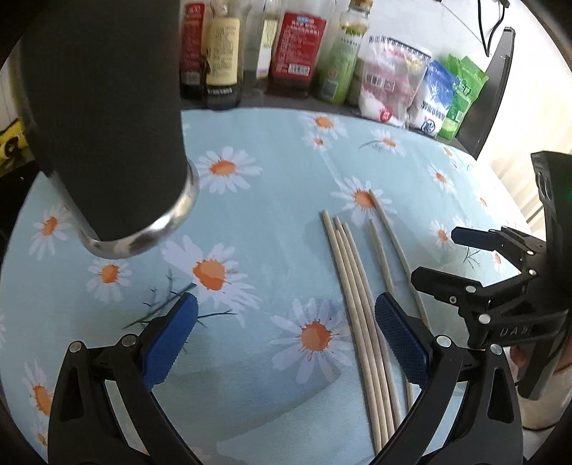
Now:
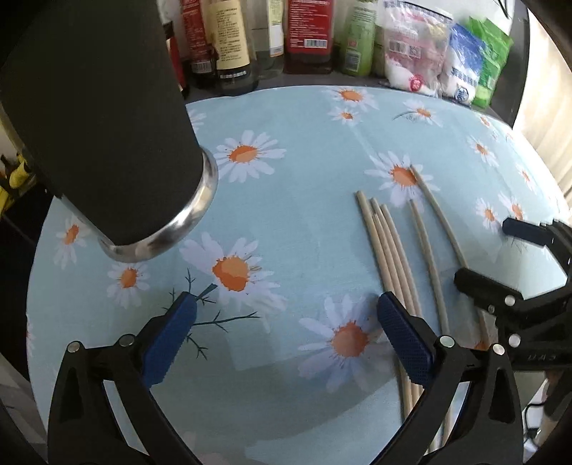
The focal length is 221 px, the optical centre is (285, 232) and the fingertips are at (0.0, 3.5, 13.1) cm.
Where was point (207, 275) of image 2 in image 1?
[187, 275]
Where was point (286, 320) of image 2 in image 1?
[259, 317]
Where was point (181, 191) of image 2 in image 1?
[168, 194]
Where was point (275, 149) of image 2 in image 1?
[252, 167]
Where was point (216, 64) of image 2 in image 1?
[206, 78]
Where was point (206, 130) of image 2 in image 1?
[188, 141]
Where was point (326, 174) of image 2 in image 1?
[296, 193]
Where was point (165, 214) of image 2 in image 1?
[150, 215]
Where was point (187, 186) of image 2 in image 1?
[173, 189]
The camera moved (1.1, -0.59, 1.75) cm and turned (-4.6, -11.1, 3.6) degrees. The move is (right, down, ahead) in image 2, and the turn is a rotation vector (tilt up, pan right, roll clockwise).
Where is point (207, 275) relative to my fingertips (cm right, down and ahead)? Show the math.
In image 1: (187, 275)
Lens distortion: too large to triangulate
Depth ≈ 12.1 cm
Right of the camera ≈ -4.6 cm
Down from the camera ≈ 2.5 cm
Offset = (right, down, depth) - fingertips = (-4.6, 2.5, 12.1) - (0.0, 3.5, 13.1) = (-4.6, -1.0, -1.0) cm
Between the fingers? maybe
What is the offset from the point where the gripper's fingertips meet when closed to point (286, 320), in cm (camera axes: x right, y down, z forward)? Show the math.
In image 1: (259, 317)
Lens distortion: small
Without the rotation = (259, 317) rotated by (4.6, 11.1, -3.6) degrees = (307, 297)
Shift in y = 297 - 320 = -23 px
Pixels from centre = 297 - 232 = 65 px
Depth = (focal length * move down - pixels from centre * move ahead) / shift = (221 * (-0.59) - 65 * 1.75) / (-23) = (-130.39 - 113.75) / (-23) = -244.14 / (-23) = 10.6 cm
Right of the camera ≈ 0.0 cm
Down from the camera ≈ 4.4 cm
Offset = (right, down, depth) - fingertips = (0.0, 4.4, 10.6) - (0.0, 3.5, 13.1) = (0.0, 0.9, -2.5) cm
Between the fingers? maybe
